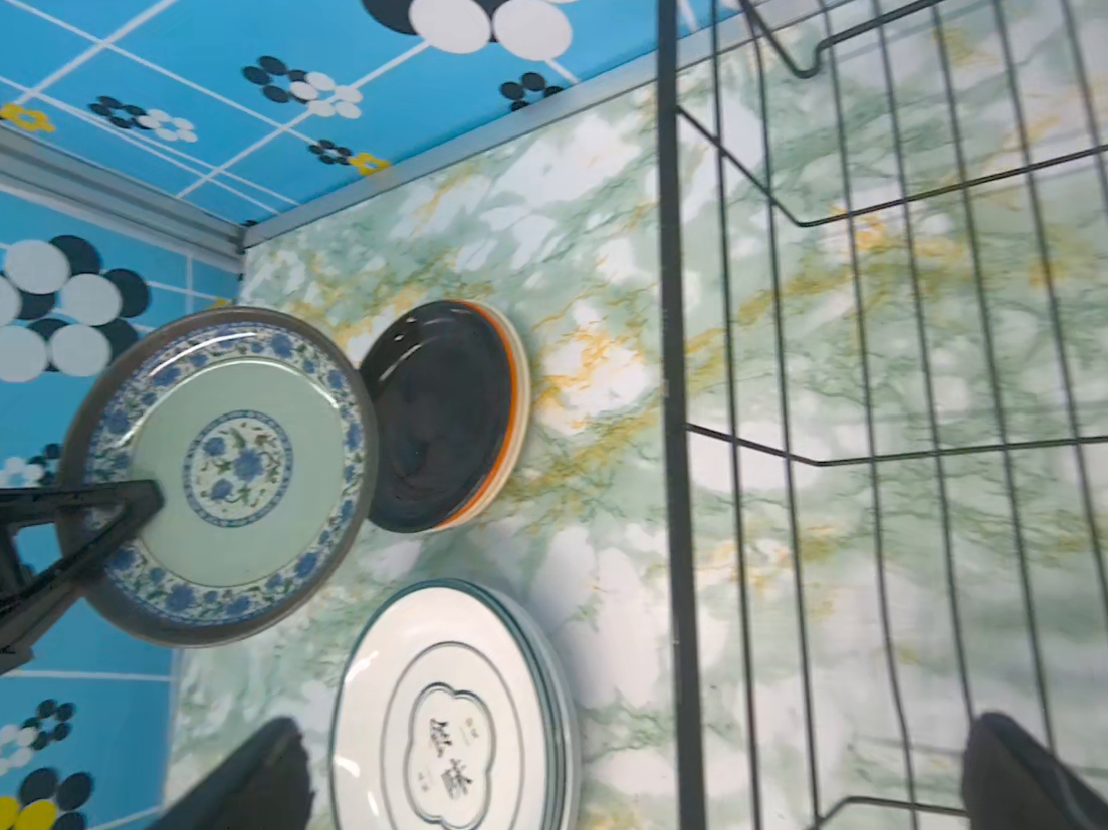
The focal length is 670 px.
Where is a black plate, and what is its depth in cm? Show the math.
Position in the image: (434, 369)
Edges: (431, 302), (445, 520)
Apparent span = sqrt((445 - 431)^2 + (520 - 302)^2) = 218 px
Physical span: about 14.4 cm
Distance from the camera = focal length * physical span / apparent span = 670 * 14.4 / 218 = 44.3 cm
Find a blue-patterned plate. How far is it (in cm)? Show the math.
Position in the image: (227, 411)
Edges: (190, 316), (257, 628)
Apparent span = sqrt((257 - 190)^2 + (628 - 316)^2) = 319 px
Physical span: about 15.3 cm
Distance from the camera = focal length * physical span / apparent span = 670 * 15.3 / 319 = 32.1 cm
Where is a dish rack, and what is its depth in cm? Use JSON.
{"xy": [1104, 161], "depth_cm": 30.6}
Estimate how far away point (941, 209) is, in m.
0.339
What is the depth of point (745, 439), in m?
0.363
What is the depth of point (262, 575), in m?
0.341
